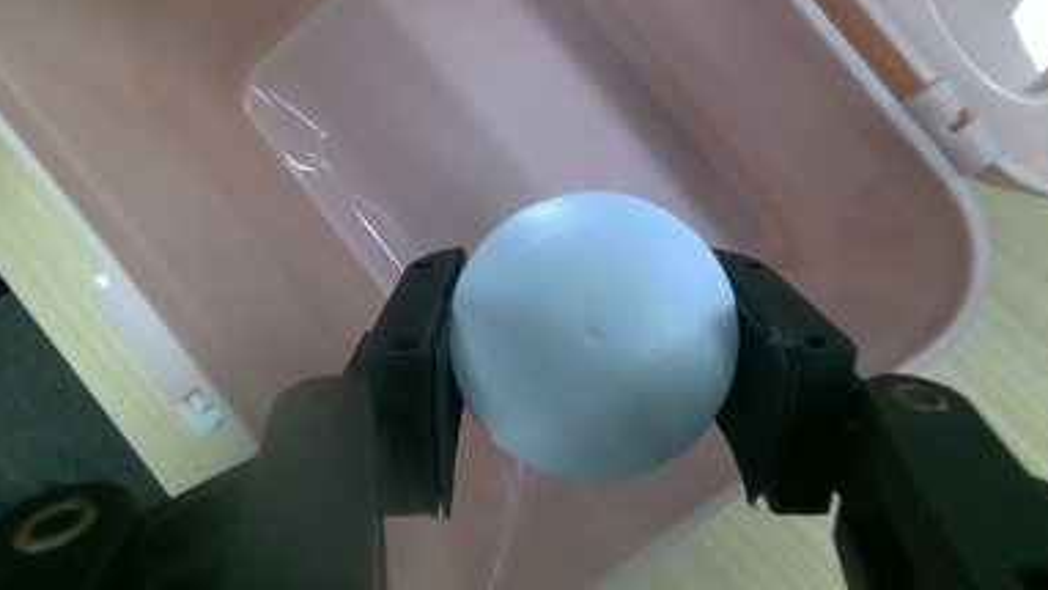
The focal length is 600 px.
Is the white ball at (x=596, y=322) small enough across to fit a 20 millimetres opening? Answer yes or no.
no
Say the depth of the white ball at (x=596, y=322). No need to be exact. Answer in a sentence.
The white ball at (x=596, y=322) is at a depth of 83 millimetres.
